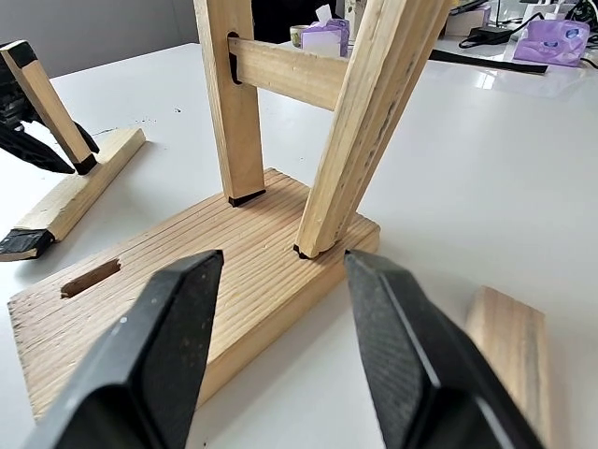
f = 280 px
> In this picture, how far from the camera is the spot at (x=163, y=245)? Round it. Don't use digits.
eight inches
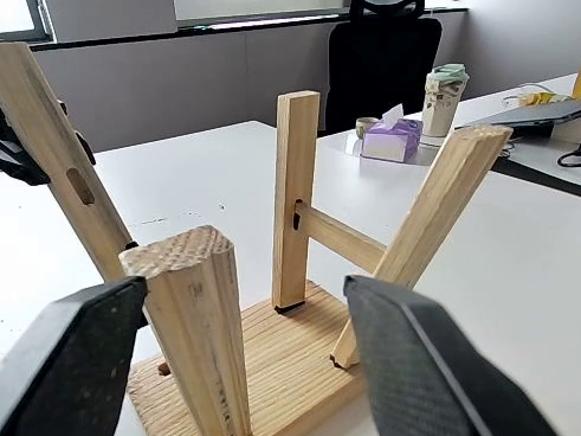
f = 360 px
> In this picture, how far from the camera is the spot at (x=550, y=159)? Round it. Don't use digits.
thirty inches
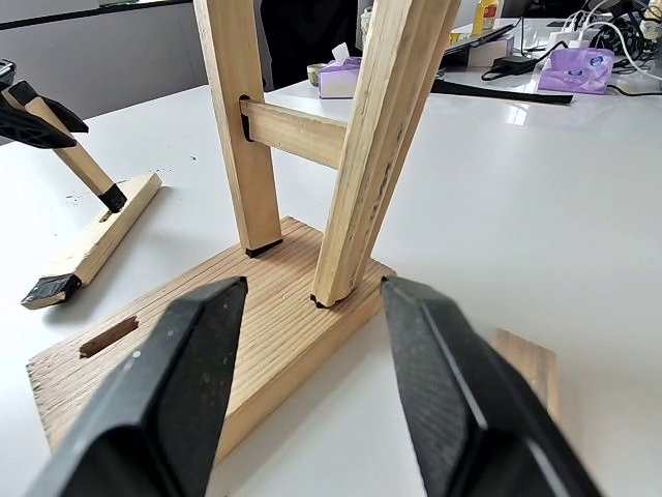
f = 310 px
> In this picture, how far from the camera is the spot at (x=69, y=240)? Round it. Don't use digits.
thirteen inches
